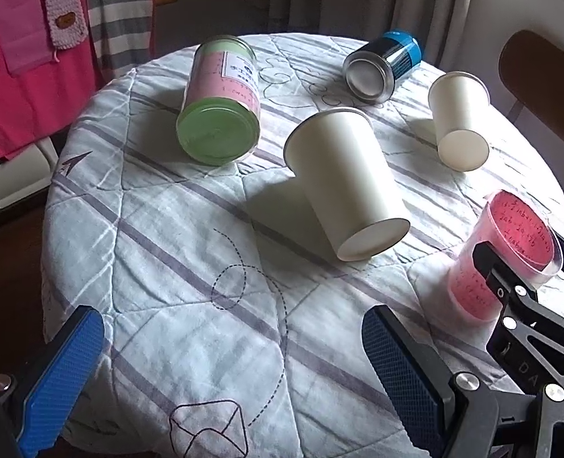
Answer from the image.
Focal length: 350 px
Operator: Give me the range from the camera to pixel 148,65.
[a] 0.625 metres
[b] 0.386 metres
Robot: [b]
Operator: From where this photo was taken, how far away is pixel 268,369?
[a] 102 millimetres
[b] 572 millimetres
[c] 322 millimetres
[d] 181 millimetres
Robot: [d]
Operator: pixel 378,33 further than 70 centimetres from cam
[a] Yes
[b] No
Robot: [a]
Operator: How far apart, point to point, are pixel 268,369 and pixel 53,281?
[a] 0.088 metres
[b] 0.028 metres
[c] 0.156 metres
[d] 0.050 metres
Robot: [c]
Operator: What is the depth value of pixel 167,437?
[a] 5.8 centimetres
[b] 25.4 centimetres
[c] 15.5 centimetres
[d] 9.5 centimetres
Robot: [c]
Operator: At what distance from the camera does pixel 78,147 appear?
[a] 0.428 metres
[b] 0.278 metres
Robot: [b]
